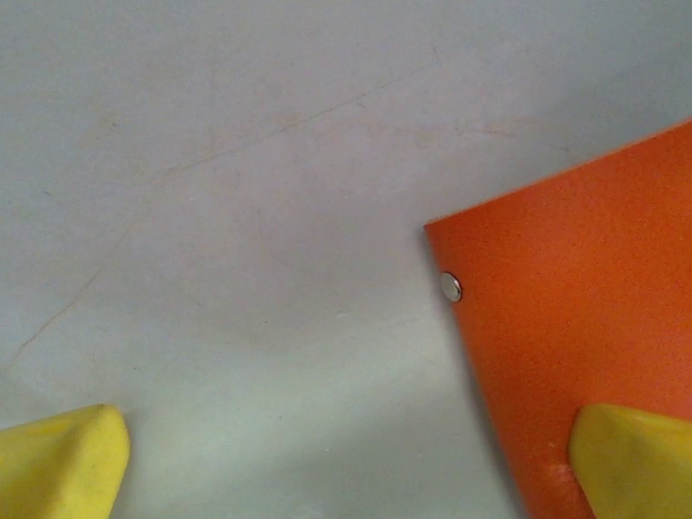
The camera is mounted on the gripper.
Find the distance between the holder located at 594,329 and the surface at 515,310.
16 millimetres

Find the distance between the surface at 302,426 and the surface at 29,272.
67 millimetres

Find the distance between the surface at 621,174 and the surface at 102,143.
107 millimetres

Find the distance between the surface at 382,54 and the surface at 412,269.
47 millimetres

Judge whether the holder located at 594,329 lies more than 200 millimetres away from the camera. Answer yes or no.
no

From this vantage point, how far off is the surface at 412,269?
99 millimetres

